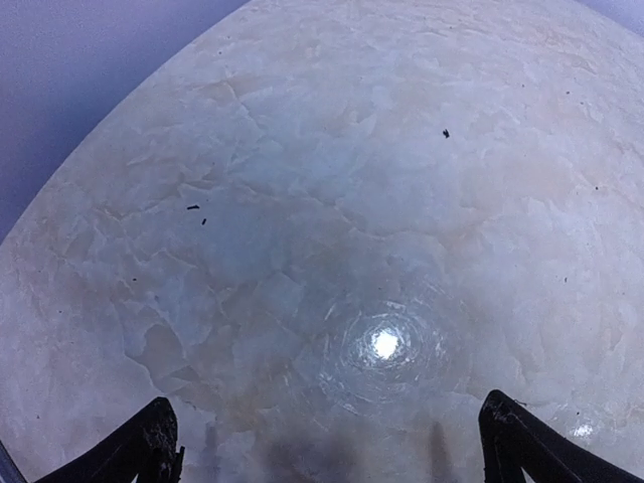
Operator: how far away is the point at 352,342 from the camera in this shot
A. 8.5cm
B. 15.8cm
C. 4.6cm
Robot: B
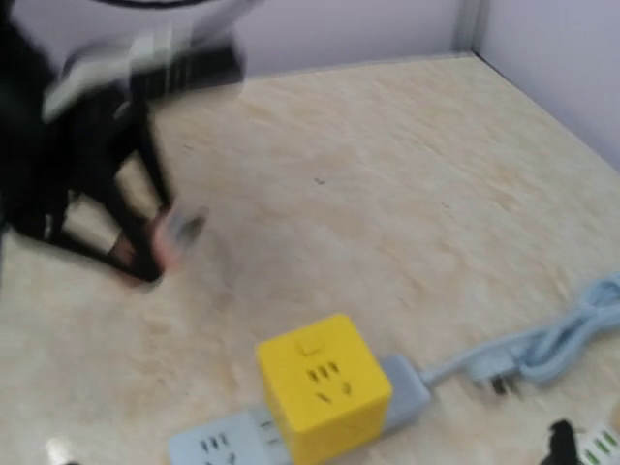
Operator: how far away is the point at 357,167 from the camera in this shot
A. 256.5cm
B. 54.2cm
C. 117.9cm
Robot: B
